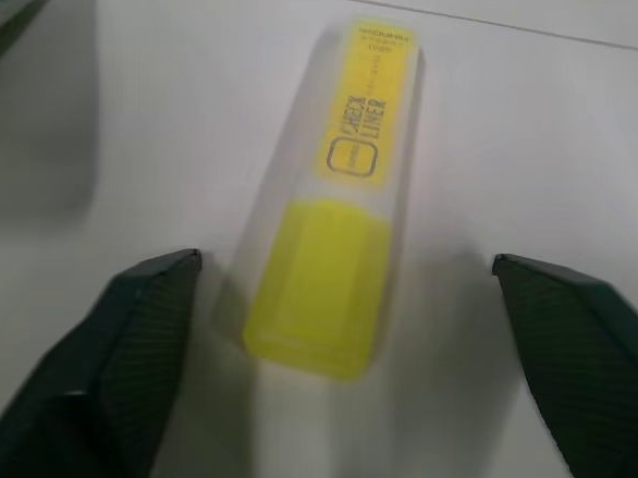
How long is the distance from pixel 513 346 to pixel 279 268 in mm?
57

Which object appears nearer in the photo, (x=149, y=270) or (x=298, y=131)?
(x=149, y=270)

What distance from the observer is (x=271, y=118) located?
0.133 meters

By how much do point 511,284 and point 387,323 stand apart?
28mm

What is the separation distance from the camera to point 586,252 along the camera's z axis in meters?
0.117

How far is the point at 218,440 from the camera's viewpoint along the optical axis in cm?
8.6

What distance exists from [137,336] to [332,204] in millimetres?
53

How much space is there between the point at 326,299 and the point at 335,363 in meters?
0.013

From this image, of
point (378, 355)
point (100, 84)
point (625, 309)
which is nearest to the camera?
point (625, 309)

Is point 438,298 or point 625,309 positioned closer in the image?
point 625,309

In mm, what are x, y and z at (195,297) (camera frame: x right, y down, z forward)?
(-29, 14, 99)

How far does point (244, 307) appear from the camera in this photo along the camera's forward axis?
0.100 metres

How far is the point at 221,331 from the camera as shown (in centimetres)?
9.6

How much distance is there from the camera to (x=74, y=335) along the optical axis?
0.199 ft

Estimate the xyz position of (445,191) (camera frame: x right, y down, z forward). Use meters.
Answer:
(0.036, -0.014, 0.122)

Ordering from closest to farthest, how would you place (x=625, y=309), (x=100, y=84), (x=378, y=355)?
1. (x=625, y=309)
2. (x=378, y=355)
3. (x=100, y=84)

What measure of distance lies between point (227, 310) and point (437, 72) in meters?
0.113

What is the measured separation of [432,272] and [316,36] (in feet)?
0.340

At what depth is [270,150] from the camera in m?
0.125

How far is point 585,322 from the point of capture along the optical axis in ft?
0.227

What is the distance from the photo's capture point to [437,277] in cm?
10.8

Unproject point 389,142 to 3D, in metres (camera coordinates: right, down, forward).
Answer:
(0.018, -0.025, 0.113)

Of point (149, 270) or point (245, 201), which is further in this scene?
point (245, 201)
